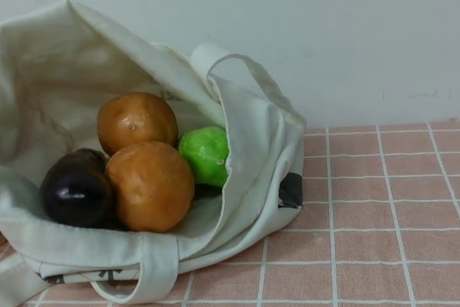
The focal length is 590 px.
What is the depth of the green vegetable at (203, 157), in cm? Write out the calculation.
Actual size ≈ 4.2 cm
Endpoints: (203, 127), (203, 185)
Size in pixels = 185 - 127 = 58 px
Depth = focal length * actual size / size in pixels = 590 * 4.2 / 58 = 42.7 cm
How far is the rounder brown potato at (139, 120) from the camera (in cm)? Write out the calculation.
Actual size ≈ 5.8 cm
Endpoints: (96, 127), (174, 115)
Size in pixels = sqrt((174 - 96)^2 + (127 - 115)^2) = 79 px
Depth = focal length * actual size / size in pixels = 590 * 5.8 / 79 = 43.3 cm
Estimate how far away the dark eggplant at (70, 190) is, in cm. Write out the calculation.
Actual size ≈ 4.3 cm
Endpoints: (39, 193), (112, 187)
Size in pixels = sqrt((112 - 39)^2 + (193 - 187)^2) = 73 px
Depth = focal length * actual size / size in pixels = 590 * 4.3 / 73 = 34.8 cm
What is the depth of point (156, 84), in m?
0.44
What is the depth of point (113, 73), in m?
0.43
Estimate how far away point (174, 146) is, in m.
0.44
